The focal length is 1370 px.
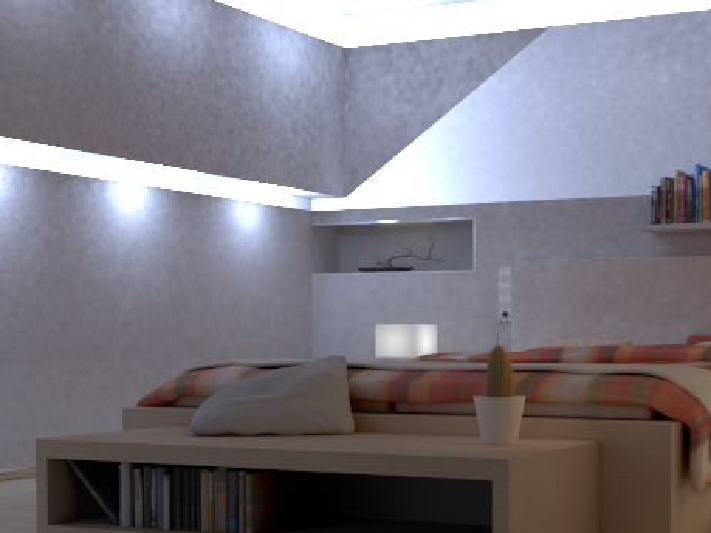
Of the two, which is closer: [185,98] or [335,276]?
[185,98]

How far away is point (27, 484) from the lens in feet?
18.4

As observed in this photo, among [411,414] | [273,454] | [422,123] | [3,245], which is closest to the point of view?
[273,454]

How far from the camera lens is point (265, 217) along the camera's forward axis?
7.51m

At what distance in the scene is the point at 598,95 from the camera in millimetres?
7080

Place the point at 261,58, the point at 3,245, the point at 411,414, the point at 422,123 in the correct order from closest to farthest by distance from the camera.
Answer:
1. the point at 411,414
2. the point at 3,245
3. the point at 261,58
4. the point at 422,123

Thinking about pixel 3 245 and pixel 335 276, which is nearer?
pixel 3 245

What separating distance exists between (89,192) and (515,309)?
2.25 meters

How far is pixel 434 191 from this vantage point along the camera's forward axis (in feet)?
24.7

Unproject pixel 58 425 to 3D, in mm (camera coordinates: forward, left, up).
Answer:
(6059, 1293, -695)

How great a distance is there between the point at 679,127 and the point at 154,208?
103 inches

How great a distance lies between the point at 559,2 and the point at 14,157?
2.94 metres

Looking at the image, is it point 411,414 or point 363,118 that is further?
point 363,118

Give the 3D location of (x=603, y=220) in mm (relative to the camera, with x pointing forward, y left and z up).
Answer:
(7034, -1272, 236)

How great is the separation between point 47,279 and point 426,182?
2.35m

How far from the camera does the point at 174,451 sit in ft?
12.4

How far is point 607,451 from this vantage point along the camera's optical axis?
12.5 feet

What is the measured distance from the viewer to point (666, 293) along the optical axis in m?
6.74

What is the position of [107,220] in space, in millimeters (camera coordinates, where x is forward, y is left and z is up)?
(6395, 1122, 201)

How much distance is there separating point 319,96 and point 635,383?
4.02 m

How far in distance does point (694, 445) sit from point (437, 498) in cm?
76

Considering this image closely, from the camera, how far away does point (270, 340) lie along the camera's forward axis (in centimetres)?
751

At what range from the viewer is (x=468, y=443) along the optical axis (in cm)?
374
